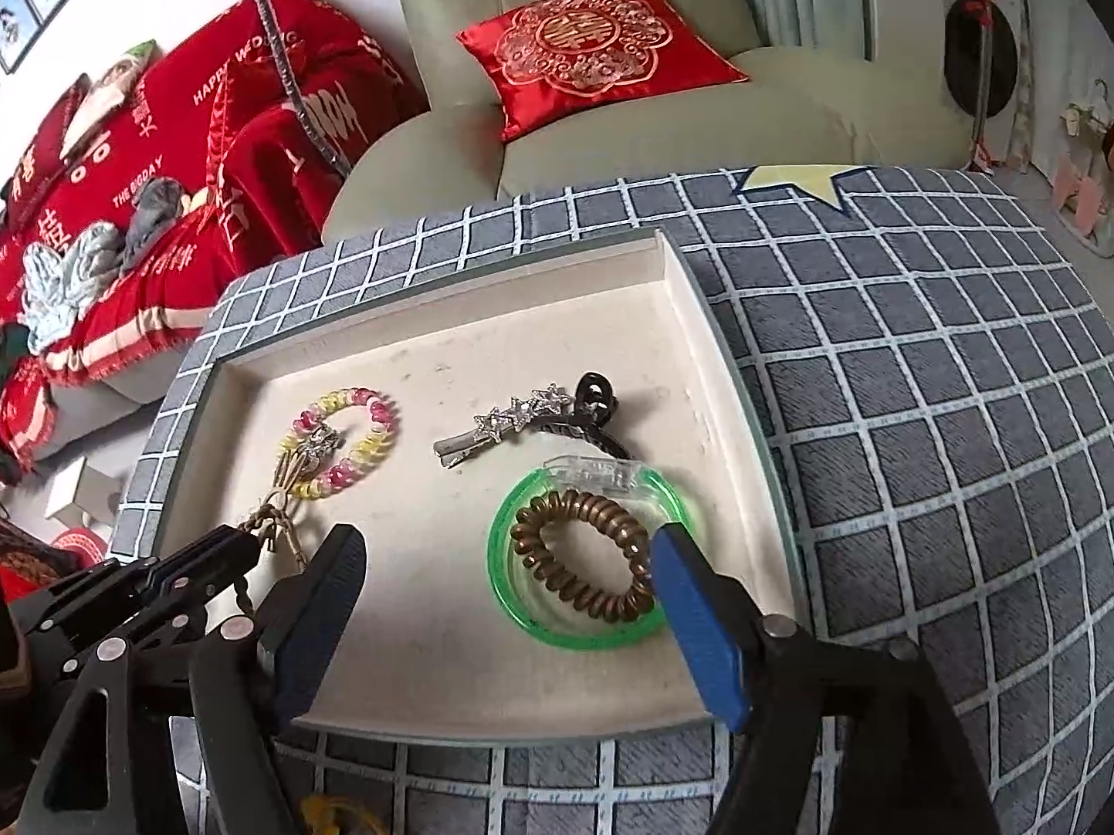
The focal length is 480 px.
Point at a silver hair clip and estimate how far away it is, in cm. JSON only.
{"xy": [550, 400], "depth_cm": 20.8}
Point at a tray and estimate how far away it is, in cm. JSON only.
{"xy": [431, 660], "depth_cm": 16.4}
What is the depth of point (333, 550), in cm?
10.0
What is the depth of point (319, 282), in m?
0.36
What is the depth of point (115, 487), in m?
1.21
